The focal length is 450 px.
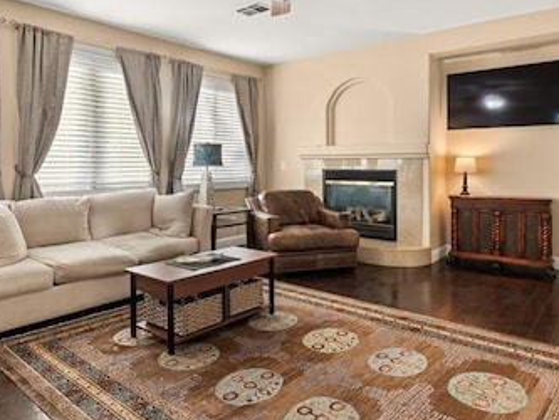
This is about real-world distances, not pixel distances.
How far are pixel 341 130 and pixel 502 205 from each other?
7.76 ft

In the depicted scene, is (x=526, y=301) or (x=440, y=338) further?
(x=526, y=301)

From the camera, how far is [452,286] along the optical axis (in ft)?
15.3

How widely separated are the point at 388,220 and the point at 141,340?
3774mm

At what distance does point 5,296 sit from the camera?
10.1 ft

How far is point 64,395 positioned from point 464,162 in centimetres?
485

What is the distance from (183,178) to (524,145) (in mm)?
4263

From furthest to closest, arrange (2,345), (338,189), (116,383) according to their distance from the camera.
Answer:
1. (338,189)
2. (2,345)
3. (116,383)

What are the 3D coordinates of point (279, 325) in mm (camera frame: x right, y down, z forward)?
(-12, 842, 3459)

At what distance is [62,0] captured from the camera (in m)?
4.00

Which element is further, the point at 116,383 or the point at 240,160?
the point at 240,160

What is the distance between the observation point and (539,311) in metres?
3.91

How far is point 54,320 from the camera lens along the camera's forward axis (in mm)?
3492

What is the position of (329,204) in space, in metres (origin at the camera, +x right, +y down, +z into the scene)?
(0.70, -0.12, 6.42)

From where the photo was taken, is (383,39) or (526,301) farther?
(383,39)

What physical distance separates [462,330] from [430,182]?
2.54m

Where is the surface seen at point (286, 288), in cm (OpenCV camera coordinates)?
(5, 74, 447)

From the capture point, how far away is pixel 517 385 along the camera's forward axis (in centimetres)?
263

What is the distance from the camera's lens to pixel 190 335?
307 centimetres

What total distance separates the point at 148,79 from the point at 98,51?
2.18 ft

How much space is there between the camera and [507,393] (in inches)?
100

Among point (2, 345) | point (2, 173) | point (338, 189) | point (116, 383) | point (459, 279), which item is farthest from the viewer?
point (338, 189)

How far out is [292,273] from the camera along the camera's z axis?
16.6 feet
